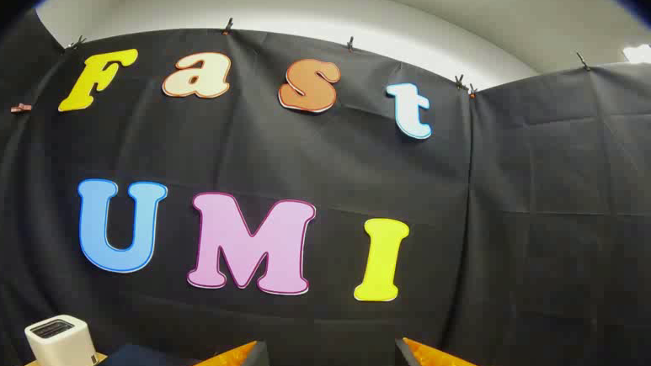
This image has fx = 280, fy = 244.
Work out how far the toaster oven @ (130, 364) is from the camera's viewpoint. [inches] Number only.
12.6
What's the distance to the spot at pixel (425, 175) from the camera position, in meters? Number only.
0.967
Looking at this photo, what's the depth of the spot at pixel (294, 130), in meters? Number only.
0.861
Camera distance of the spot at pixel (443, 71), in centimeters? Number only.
119.5
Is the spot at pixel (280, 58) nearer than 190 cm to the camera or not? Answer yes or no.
Yes
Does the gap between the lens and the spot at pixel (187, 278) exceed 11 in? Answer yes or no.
Yes
